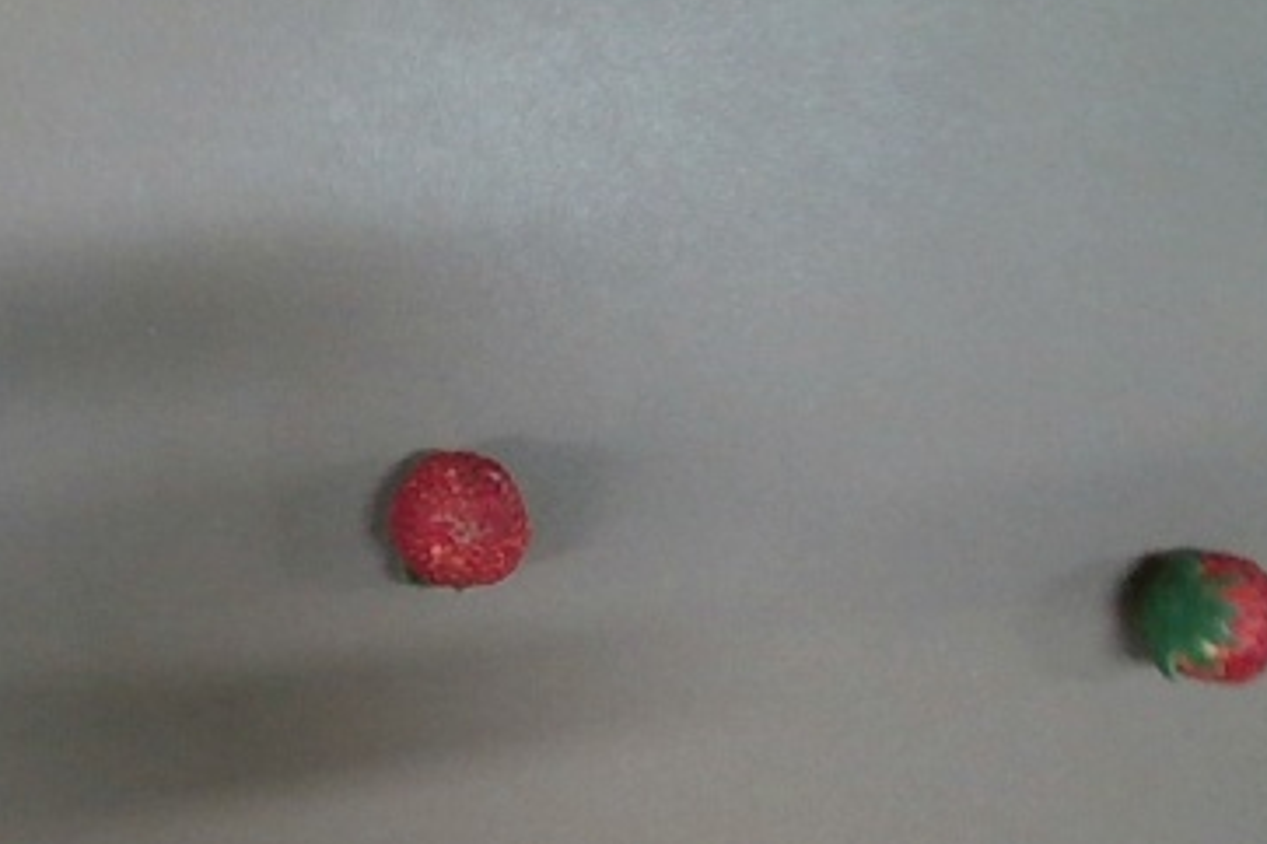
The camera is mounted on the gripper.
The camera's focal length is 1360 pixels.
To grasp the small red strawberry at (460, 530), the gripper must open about 3.1 cm.
